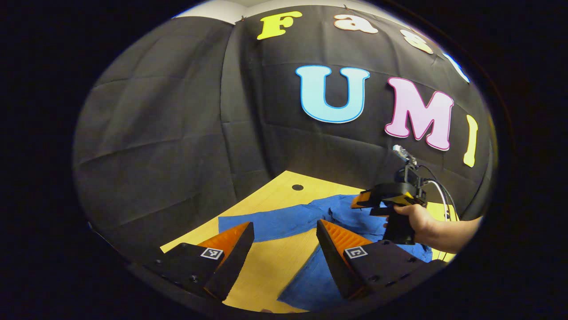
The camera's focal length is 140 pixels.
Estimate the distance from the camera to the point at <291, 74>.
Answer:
0.566 metres
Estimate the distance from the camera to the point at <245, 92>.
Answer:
0.713 metres
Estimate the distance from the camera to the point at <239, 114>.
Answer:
0.740 metres
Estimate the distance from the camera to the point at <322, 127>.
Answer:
0.616 metres
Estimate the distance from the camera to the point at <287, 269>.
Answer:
0.226 metres
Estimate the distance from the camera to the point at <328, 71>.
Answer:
0.483 metres
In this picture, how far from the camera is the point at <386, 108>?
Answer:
0.430 metres
